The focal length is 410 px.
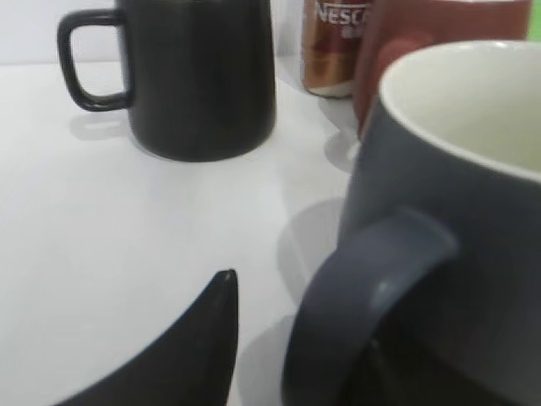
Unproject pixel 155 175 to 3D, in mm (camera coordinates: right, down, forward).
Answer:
(-62, -7, 223)

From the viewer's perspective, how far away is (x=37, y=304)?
0.504 feet

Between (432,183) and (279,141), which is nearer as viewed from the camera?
(432,183)

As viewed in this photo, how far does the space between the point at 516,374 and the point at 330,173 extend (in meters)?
0.144

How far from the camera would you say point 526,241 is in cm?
7.7

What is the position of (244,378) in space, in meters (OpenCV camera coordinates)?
(-0.008, 0.059, 0.130)

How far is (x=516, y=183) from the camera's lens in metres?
0.075

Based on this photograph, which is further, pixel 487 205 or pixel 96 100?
pixel 96 100

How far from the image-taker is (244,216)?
195mm

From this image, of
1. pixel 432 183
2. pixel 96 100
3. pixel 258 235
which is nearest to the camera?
pixel 432 183

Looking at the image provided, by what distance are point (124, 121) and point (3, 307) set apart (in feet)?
0.498

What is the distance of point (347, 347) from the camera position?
0.081 m

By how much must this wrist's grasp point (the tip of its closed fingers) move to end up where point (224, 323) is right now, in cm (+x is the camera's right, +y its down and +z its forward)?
(-1.3, -0.5, -2.6)

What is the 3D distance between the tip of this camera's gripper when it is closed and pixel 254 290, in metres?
0.040

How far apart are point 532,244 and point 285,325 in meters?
0.090

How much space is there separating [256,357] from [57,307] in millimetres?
76

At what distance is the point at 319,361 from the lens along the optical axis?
0.086 meters

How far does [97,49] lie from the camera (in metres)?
0.374

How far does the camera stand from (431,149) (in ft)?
0.287

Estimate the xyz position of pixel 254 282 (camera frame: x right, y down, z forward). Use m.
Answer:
(-0.006, 0.037, 0.162)

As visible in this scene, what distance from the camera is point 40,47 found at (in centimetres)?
36.4

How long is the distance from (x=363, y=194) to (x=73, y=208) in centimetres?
14.8

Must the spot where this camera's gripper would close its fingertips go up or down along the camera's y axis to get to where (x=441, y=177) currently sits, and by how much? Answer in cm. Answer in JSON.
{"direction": "up", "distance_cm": 3.8}

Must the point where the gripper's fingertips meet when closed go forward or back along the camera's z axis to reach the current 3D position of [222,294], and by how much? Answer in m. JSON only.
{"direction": "back", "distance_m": 0.020}

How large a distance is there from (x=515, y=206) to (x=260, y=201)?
0.138m

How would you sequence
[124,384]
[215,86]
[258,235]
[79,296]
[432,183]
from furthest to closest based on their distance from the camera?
1. [215,86]
2. [258,235]
3. [79,296]
4. [432,183]
5. [124,384]

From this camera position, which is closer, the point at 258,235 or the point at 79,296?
the point at 79,296
